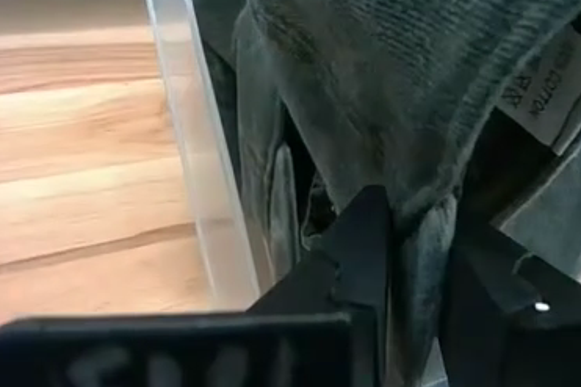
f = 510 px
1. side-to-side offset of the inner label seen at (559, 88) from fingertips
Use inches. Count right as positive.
1.1
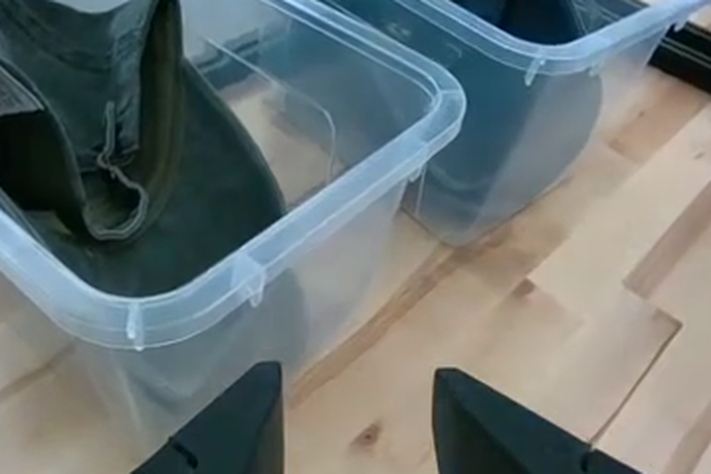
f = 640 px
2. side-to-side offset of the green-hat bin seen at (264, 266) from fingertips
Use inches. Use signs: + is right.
-0.9
